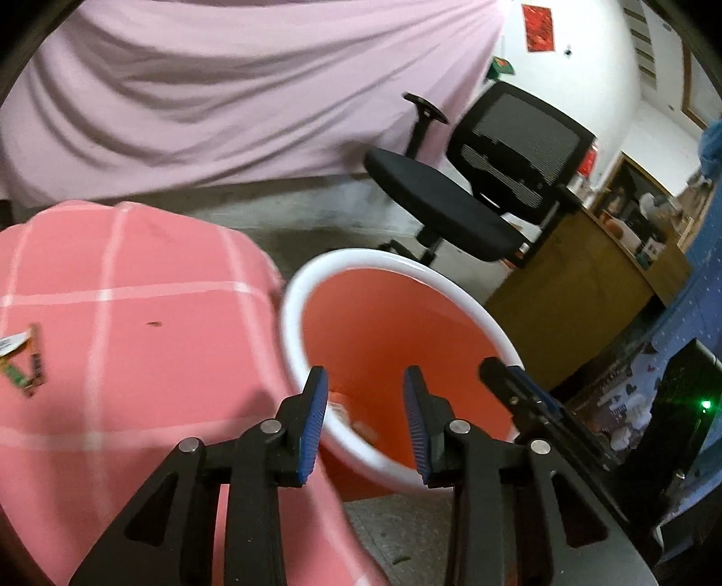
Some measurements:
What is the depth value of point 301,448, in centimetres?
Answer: ~7.3 cm
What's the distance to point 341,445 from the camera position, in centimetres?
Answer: ~16.0 cm
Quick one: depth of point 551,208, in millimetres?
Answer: ~692 mm
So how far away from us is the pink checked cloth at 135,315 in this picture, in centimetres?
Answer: ~13.7 cm
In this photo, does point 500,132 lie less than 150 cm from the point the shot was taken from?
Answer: yes
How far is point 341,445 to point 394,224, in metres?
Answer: ~1.354 m
